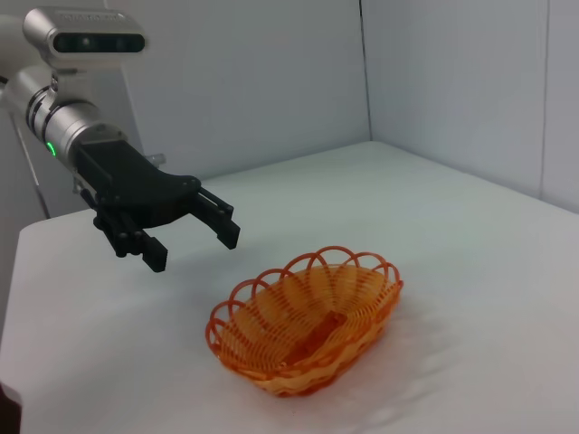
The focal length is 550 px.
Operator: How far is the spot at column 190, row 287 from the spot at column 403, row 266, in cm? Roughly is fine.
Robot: 22
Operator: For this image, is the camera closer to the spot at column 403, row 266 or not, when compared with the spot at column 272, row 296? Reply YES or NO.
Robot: NO
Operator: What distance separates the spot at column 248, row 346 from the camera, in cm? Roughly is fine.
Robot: 42
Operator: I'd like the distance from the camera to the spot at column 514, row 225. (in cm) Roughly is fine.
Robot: 59
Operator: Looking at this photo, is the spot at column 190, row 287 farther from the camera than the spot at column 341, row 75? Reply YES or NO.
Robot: NO
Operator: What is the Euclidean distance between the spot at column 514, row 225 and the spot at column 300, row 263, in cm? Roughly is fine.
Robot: 23
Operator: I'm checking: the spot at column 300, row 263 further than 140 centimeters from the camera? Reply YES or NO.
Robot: NO
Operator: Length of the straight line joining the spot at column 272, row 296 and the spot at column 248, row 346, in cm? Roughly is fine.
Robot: 6
